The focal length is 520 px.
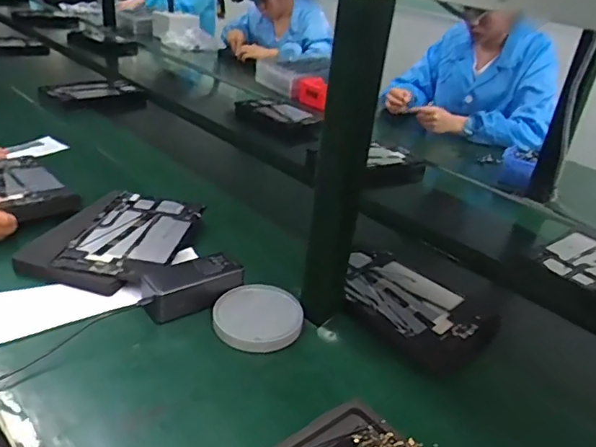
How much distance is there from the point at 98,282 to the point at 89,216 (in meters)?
0.161

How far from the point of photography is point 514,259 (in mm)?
880

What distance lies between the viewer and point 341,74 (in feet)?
1.773

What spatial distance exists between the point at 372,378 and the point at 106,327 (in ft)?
1.085

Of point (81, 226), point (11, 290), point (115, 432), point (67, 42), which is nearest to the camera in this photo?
point (115, 432)

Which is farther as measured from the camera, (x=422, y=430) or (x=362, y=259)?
(x=362, y=259)

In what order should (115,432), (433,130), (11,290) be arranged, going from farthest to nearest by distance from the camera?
1. (433,130)
2. (11,290)
3. (115,432)

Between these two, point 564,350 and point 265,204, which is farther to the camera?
point 265,204

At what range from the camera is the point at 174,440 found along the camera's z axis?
1.641 feet

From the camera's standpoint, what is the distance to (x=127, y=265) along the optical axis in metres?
0.704

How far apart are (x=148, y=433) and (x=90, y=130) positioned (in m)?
0.845

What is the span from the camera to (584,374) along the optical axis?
669 mm

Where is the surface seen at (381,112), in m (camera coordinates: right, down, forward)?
(0.250, -0.332, 1.553)

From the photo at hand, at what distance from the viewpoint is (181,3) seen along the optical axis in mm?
2366

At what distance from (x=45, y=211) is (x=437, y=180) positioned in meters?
0.882

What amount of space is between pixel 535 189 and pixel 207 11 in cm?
198.8

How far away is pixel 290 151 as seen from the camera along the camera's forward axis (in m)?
1.188

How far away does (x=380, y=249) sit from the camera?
2.723ft

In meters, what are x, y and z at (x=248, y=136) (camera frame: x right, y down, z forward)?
(-0.129, -0.227, 1.362)

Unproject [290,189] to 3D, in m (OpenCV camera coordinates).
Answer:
(-0.016, -0.067, 1.038)

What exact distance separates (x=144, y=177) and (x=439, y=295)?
62.0 centimetres

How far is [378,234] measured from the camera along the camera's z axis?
34.01 inches

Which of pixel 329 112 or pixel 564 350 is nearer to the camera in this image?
pixel 329 112
